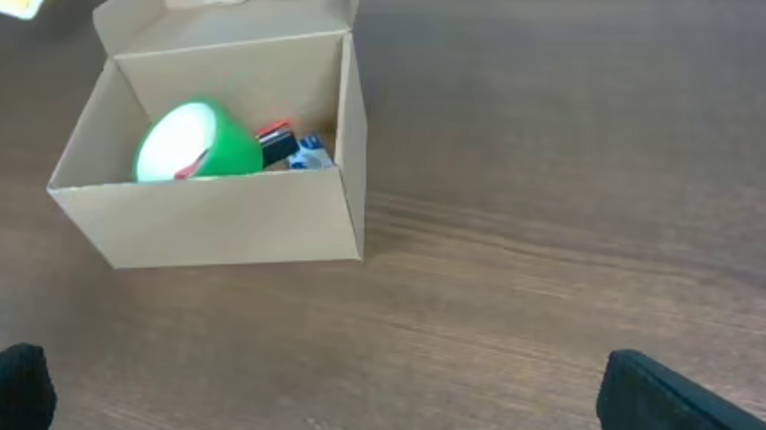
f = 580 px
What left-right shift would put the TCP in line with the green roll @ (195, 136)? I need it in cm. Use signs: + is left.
9.7
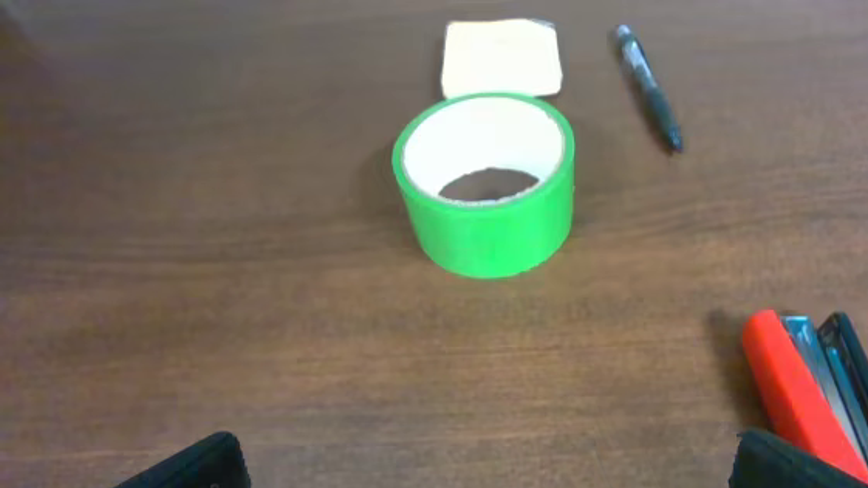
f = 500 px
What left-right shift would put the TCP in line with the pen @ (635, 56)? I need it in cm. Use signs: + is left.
-9.6
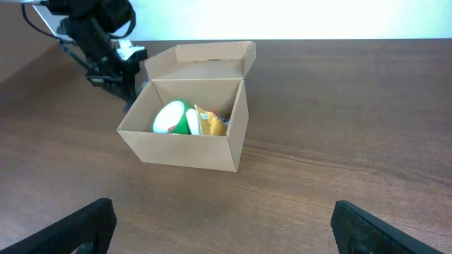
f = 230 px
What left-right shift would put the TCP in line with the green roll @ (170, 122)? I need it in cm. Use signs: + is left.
9.7
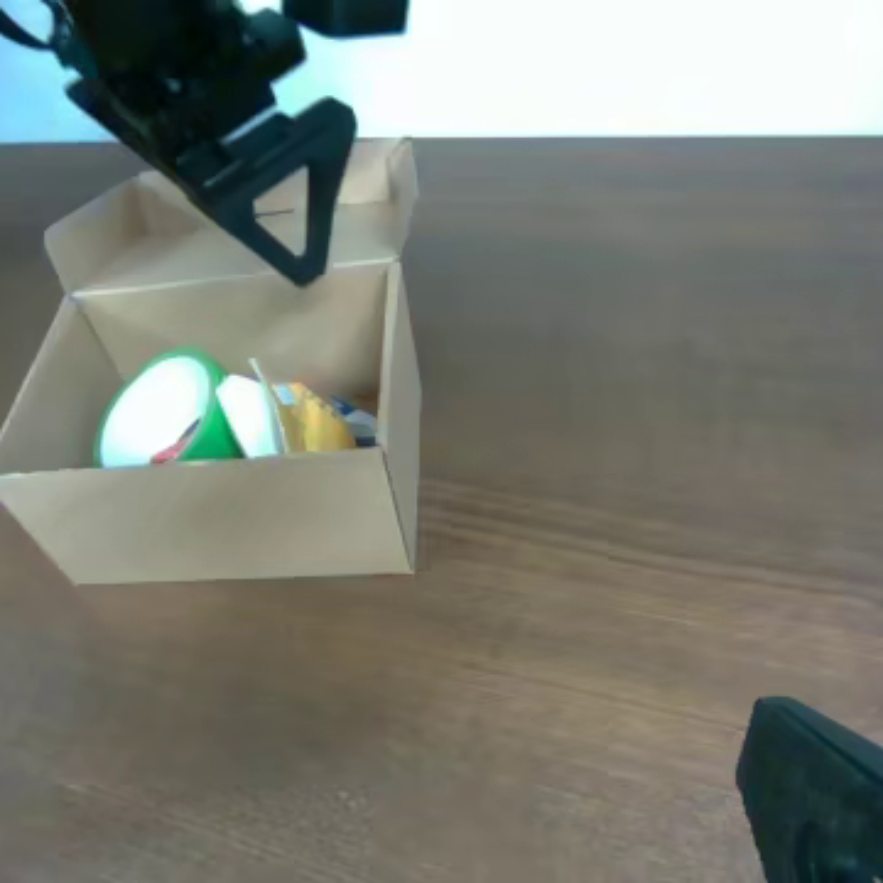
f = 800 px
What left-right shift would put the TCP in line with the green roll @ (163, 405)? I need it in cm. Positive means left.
11.2
